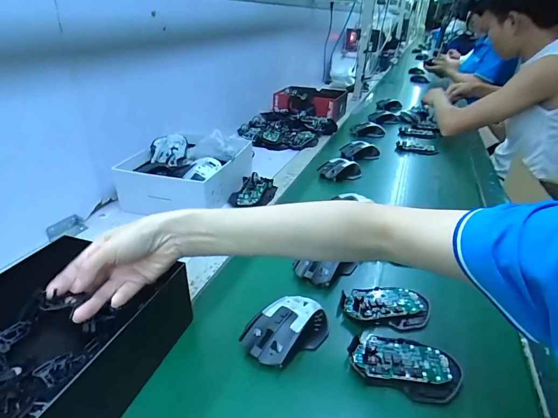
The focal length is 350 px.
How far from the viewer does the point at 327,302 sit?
1.546 feet

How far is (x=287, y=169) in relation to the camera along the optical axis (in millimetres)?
855

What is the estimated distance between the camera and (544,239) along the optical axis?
0.784 ft

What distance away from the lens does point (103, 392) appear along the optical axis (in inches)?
14.10

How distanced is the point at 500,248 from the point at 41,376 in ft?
1.43

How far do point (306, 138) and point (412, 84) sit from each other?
54.64 inches

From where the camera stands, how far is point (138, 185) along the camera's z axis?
627mm

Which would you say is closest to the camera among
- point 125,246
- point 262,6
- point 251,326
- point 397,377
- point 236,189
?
point 125,246

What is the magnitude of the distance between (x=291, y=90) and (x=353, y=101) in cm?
41.3

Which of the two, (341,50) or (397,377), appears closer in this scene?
(397,377)

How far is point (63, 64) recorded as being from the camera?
634 mm

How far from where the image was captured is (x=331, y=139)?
1.04 m

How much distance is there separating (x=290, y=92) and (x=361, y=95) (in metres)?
0.47

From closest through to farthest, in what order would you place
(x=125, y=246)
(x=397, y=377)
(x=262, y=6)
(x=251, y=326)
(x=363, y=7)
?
1. (x=125, y=246)
2. (x=397, y=377)
3. (x=251, y=326)
4. (x=262, y=6)
5. (x=363, y=7)

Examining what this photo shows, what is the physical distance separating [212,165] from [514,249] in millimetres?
533

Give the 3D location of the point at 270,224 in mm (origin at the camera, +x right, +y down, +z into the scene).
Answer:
(-8, 16, 357)

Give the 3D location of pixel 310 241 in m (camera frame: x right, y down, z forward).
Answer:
(0.032, 0.034, 0.362)

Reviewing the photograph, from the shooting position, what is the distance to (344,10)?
172.2 centimetres

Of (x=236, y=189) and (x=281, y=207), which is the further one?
(x=236, y=189)

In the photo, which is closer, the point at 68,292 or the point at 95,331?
the point at 68,292

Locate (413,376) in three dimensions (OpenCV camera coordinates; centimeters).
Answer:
(13.9, 17.3, 36.3)

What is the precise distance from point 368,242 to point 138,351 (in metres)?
0.28

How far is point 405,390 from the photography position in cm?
36.2
